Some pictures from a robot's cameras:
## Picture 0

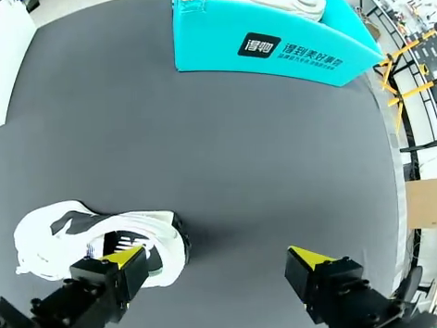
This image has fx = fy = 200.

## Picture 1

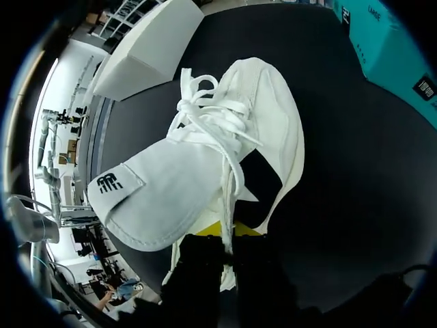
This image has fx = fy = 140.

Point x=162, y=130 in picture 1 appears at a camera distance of 281 millimeters.
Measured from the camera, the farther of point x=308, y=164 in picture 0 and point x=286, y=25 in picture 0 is point x=308, y=164 in picture 0.
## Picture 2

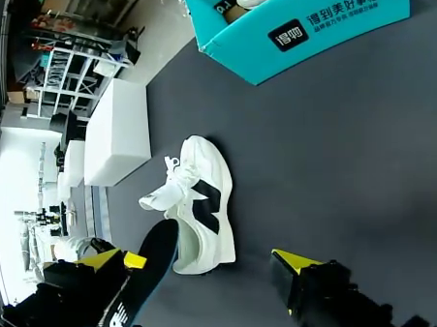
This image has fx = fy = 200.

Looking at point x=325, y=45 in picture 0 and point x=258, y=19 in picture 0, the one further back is point x=325, y=45 in picture 0.
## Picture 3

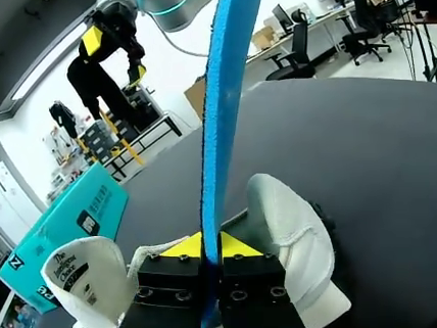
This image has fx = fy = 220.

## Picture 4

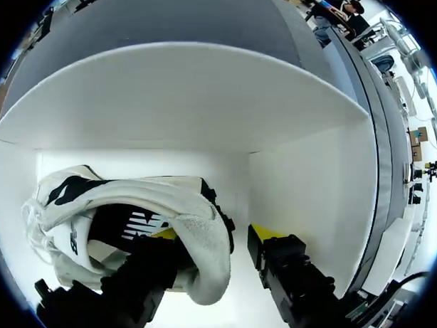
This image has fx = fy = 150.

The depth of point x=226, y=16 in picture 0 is 194 millimeters.
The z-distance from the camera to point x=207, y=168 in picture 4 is 167 millimeters.
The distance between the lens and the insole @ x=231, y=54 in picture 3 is 67 millimeters.
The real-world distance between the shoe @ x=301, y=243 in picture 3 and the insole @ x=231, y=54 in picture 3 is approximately 89 millimeters.
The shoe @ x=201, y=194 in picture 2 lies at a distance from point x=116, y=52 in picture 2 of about 3359 millimeters.
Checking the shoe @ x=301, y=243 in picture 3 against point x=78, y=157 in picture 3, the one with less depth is the shoe @ x=301, y=243 in picture 3.
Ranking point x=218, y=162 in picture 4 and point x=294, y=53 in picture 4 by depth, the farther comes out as point x=294, y=53 in picture 4.
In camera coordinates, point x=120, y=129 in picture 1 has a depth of 393 millimeters.
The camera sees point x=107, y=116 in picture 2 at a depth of 588 millimeters.
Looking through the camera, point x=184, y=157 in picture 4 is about 163 millimeters away.
